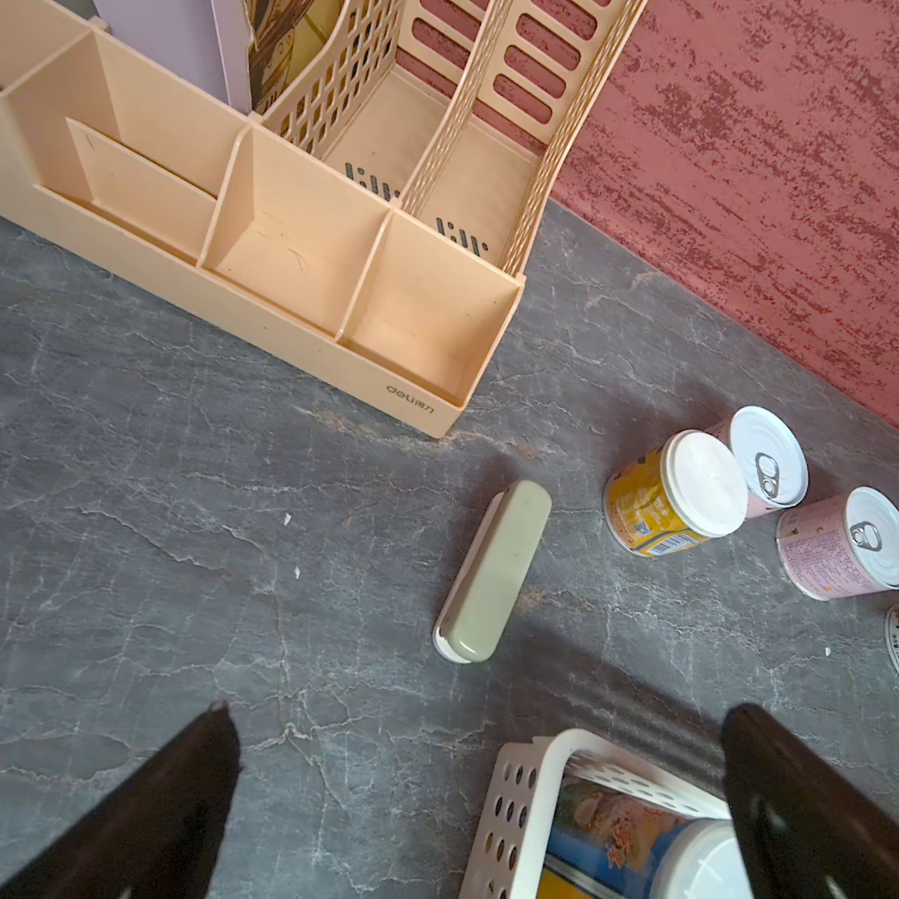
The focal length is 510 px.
How far ahead of the fingertips, in the direction they point, is the basket at (492,863)?
0.064 m.

How far must the end effector travel sideways and vertically to aim directly at the basket at (492,863)?
0.006 m right / 0.177 m down.

Robot, how far are your fingertips from the white-lidded can at (846,541)?
0.397 m.

